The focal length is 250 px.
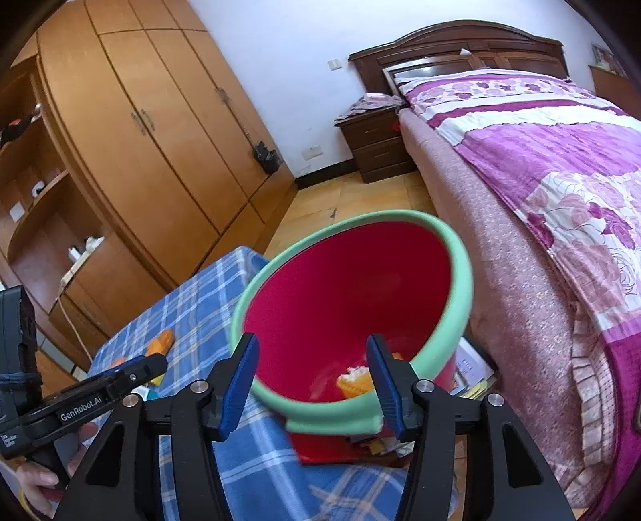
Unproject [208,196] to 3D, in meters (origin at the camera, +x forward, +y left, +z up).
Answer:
(1.210, 0.577, 0.425)

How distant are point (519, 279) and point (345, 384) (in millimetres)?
309

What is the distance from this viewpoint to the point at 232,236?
4.432 feet

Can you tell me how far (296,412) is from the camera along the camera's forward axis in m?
0.16

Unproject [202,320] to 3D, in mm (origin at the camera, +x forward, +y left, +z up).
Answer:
(350, 172, -70)

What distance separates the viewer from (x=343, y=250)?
0.33 metres

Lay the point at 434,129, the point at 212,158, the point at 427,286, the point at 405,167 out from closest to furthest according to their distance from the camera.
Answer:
the point at 427,286
the point at 434,129
the point at 212,158
the point at 405,167

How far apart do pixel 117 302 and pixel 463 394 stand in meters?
1.13

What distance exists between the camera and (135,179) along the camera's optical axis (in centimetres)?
80.3

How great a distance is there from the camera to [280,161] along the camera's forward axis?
1.80 m

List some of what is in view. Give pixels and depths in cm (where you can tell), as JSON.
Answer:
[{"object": "red bin", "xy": [345, 297], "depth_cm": 37.4}, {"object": "yellow-and-white scrap", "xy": [355, 383], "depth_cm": 34.6}, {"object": "bed", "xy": [541, 168]}]

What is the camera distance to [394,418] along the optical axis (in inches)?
2.75

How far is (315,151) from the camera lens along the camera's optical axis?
1.99 m

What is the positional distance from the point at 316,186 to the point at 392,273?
6.569 feet

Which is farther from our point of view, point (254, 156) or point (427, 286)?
point (254, 156)

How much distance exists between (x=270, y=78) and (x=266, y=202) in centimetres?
110.3

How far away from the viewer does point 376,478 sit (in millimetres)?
198

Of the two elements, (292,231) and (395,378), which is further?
(292,231)
